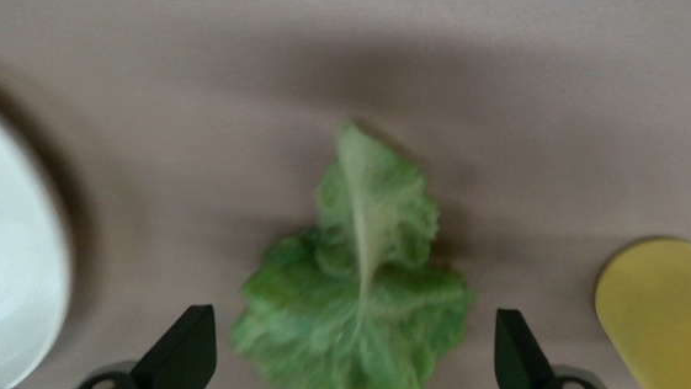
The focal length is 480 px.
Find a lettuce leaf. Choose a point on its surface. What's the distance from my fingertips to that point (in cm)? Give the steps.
Where the fingertips would meet: pixel (359, 320), depth: about 16.4 cm
Lettuce leaf: pixel (347, 323), depth: about 23.7 cm
Ahead = object depth - fingertip depth = 23.7 - 16.4 = 7.3 cm
Right of the fingertips: about -1.1 cm
Down from the fingertips: about 2.8 cm
Total distance = sqrt(ahead^2 + right^2 + down^2) = sqrt(7.3^2 + (-1.1)^2 + 2.8^2) = 7.9 cm
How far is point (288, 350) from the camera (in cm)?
24.8
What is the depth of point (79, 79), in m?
0.223
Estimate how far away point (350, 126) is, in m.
0.219
